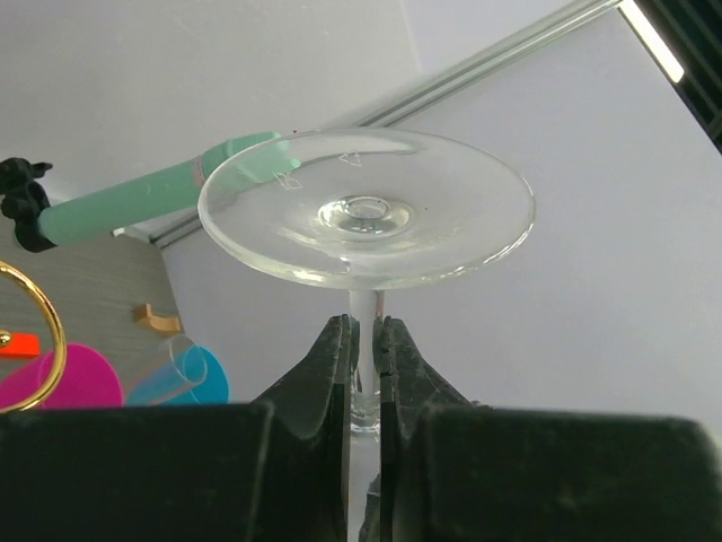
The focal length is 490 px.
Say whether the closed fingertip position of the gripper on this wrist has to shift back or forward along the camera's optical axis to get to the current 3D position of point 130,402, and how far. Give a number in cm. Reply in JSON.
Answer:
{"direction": "forward", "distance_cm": 32.6}

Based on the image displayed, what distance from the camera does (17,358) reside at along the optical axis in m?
0.545

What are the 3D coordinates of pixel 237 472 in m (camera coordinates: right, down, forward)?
(-0.009, 0.014, 0.035)

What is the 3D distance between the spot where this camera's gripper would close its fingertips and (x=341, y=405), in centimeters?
6.0

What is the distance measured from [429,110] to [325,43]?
0.251 m

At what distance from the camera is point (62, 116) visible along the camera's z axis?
2.010 ft

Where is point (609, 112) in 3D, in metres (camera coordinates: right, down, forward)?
(0.401, -0.255, 0.773)

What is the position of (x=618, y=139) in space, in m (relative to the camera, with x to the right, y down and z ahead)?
(0.409, -0.209, 0.761)

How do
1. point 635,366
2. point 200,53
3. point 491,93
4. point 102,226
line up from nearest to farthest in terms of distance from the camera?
point 102,226 → point 200,53 → point 635,366 → point 491,93

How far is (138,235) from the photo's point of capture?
0.899 meters

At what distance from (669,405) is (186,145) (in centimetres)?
80.5

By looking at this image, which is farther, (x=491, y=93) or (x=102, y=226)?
(x=491, y=93)

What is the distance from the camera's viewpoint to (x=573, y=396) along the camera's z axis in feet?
2.338

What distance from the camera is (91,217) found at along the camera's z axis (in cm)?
38.2

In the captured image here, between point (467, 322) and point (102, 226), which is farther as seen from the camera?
point (467, 322)

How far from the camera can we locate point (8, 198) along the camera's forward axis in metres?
0.376

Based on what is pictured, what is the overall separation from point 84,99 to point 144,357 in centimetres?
35.0

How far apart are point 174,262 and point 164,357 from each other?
526 mm

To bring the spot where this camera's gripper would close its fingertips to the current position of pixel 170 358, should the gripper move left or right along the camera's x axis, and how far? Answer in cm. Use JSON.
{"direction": "left", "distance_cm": 17.7}

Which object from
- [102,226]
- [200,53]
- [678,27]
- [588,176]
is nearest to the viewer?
[102,226]

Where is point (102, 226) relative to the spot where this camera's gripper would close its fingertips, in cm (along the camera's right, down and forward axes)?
(-20.5, -5.4, 23.8)

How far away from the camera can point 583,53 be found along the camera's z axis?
2.632ft

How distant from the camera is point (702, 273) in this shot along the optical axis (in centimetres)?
69.4

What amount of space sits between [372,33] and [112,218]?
18.87 inches

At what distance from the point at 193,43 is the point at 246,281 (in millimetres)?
426

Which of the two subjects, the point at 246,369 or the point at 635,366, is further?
the point at 246,369

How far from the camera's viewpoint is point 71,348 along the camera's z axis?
1.344 ft
